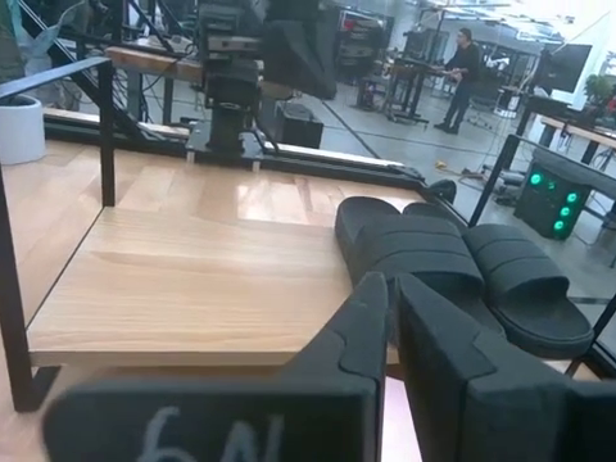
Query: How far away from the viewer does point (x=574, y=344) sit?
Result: 30.3 cm
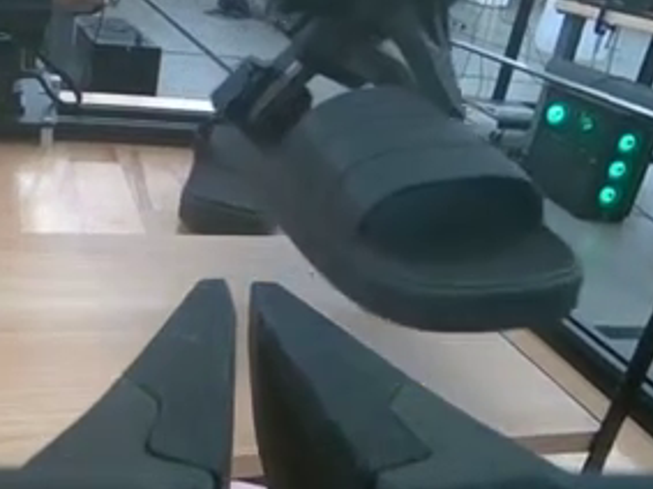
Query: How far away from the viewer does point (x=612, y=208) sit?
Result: 349.5 cm
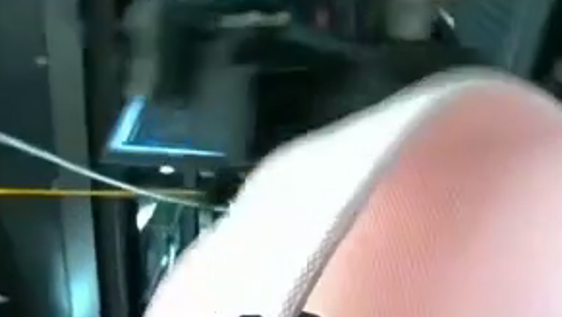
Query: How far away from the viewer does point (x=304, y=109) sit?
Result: 30.3 cm
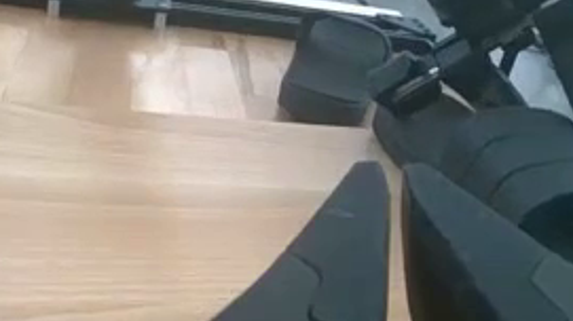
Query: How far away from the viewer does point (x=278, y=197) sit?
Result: 38.0 cm
